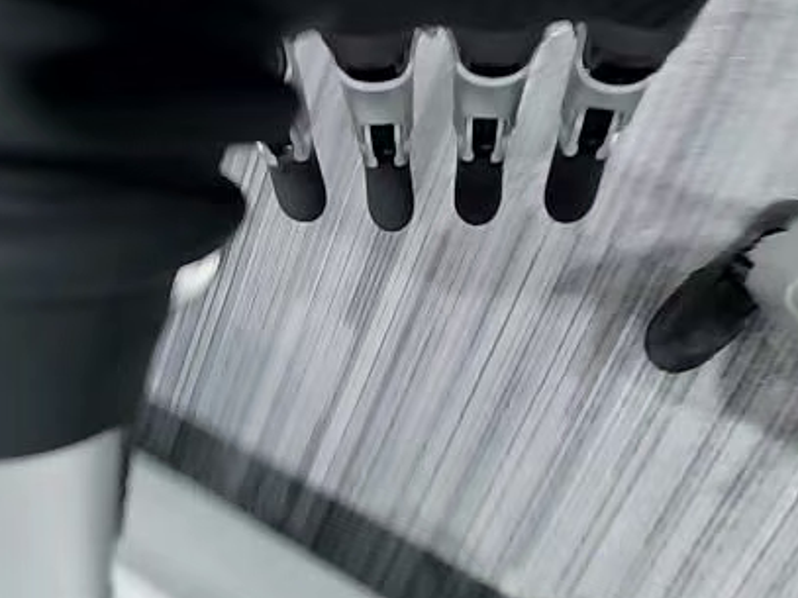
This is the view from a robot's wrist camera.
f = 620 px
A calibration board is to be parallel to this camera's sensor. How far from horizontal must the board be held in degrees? 16°
